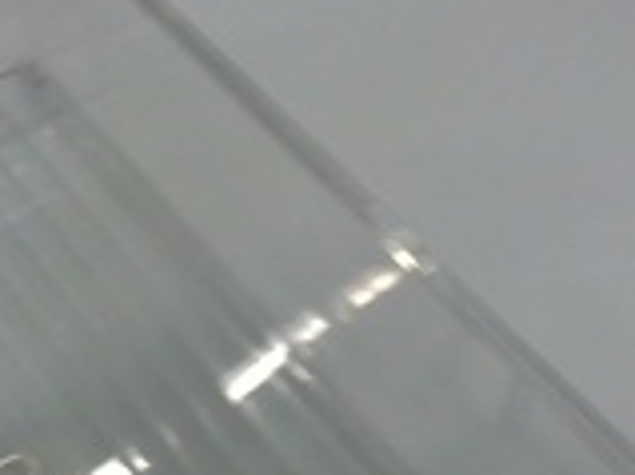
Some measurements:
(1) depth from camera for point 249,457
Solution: 21 centimeters
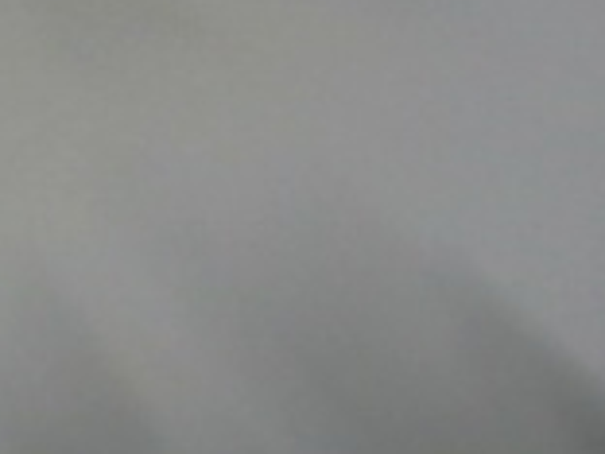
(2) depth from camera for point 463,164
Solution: 20 centimeters
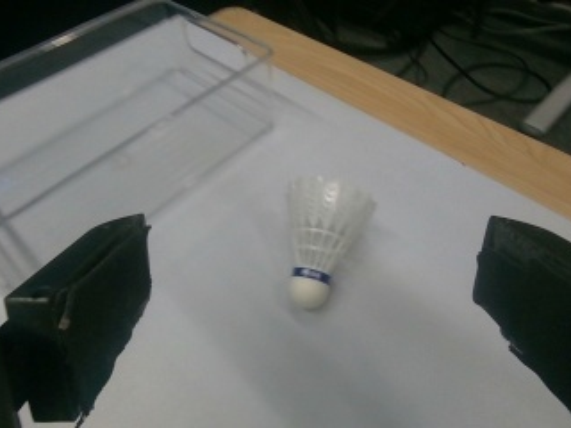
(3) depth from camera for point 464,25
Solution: 168 centimeters
